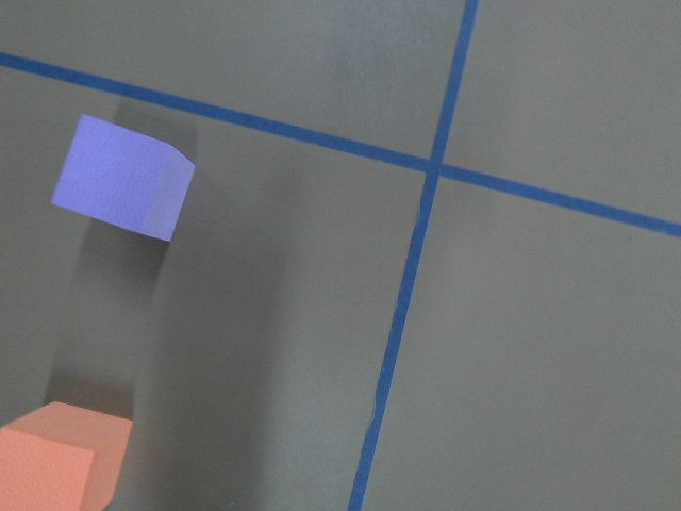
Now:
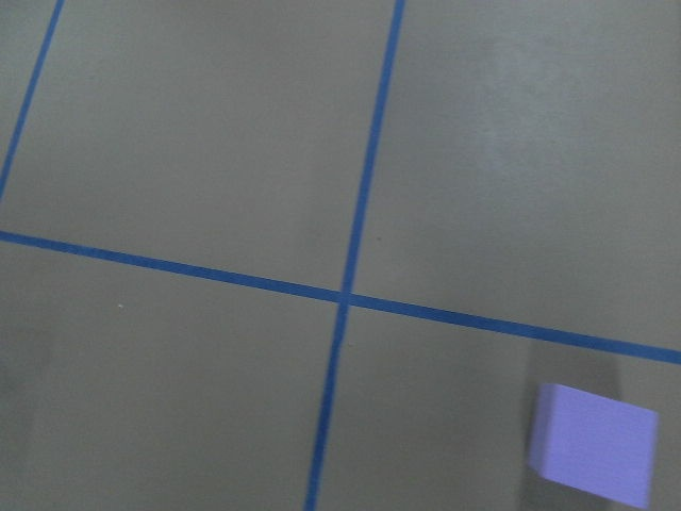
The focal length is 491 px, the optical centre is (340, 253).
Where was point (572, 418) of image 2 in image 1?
[132, 160]
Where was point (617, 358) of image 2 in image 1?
[231, 127]
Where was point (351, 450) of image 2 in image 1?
out of view
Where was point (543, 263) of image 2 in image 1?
[171, 26]
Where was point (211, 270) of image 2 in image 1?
out of view
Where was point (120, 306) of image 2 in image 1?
out of view
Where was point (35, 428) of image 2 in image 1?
out of view
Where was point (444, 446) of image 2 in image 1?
[48, 210]
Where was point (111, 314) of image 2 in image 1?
out of view
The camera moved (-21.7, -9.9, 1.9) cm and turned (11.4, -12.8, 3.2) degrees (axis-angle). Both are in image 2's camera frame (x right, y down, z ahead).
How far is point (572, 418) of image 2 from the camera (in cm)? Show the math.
Same point in image 1: (132, 160)
Lens distortion: small
With the camera's turn undone = (132, 160) rotated by (-11.4, 12.8, -3.2) degrees = (253, 270)
Disparity in x = 253 - 572 = -319 px
Pixels from centre = 253 - 340 = -87 px
Depth = (focal length * move right - pixels from centre * move ahead) / disparity = (491 * (-21.7) - (-87) * 1.9) / (-319) = (-10654.7 - (-165.3)) / (-319) = -10489.4 / (-319) = 32.9 cm
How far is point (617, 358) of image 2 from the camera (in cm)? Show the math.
Same point in image 1: (231, 127)
Lens distortion: small
With the camera's turn undone = (231, 127) rotated by (-11.4, 12.8, -3.2) degrees = (340, 232)
Disparity in x = 340 - 617 = -277 px
Pixels from centre = 340 - 340 = 0 px
Depth = (focal length * move right - pixels from centre * move ahead) / disparity = (491 * (-21.7) - 0 * 1.9) / (-277) = (-10654.7 - 0) / (-277) = -10654.7 / (-277) = 38.5 cm
